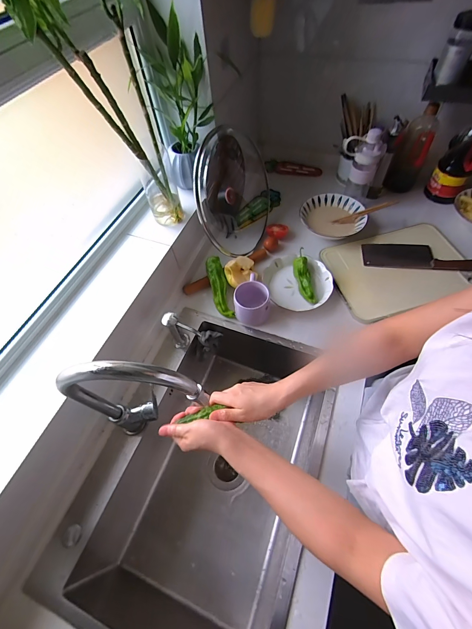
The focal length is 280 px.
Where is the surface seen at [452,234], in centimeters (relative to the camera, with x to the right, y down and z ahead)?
(65.0, -24.1, 85.5)

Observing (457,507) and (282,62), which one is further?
(282,62)

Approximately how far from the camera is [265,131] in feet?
3.935

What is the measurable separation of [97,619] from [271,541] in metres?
0.378

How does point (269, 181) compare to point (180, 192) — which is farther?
point (269, 181)

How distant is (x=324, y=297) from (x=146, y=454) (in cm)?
63.0

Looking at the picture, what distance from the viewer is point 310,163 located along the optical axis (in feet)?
3.580

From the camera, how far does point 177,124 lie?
773 mm

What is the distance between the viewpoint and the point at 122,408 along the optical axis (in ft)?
1.879

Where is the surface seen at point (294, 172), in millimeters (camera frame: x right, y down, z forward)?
(223, -538, 1082)

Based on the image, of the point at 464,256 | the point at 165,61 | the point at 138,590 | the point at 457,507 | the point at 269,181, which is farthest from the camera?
the point at 269,181

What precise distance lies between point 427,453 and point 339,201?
0.826m

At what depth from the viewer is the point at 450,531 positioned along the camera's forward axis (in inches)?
9.10

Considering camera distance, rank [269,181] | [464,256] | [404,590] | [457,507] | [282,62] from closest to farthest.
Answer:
[457,507], [404,590], [464,256], [282,62], [269,181]

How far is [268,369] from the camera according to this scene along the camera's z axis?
0.886 meters

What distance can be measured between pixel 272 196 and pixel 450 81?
534 mm

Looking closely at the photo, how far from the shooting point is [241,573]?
0.655 m

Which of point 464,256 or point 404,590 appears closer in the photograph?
point 404,590

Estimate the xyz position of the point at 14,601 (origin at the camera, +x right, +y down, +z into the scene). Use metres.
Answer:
(-0.390, 0.506, 0.502)

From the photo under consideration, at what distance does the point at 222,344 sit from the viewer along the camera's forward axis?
35.79 inches

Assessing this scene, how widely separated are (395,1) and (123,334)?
1.071 metres

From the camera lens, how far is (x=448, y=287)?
2.567 feet

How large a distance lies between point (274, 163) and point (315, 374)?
3.032 feet
